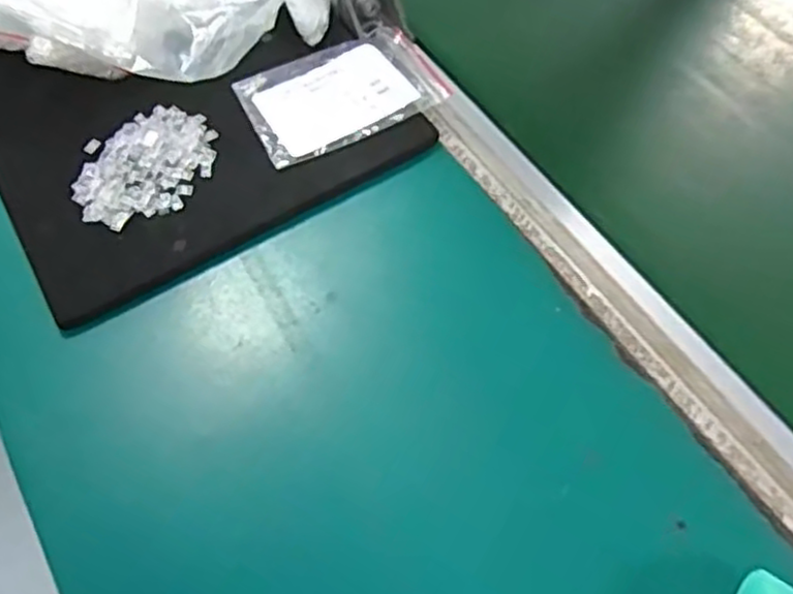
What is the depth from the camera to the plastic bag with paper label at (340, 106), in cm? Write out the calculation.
Edge pixels: (253, 130), (429, 61)
Physical size parallel to the image plane ~ 11.9 cm
Apparent size = sqrt((429 - 253)**2 + (130 - 61)**2) = 189 px
Focal length ~ 740 px
Depth = focal length * physical size / apparent size = 740 * 11.9 / 189 = 46.6 cm
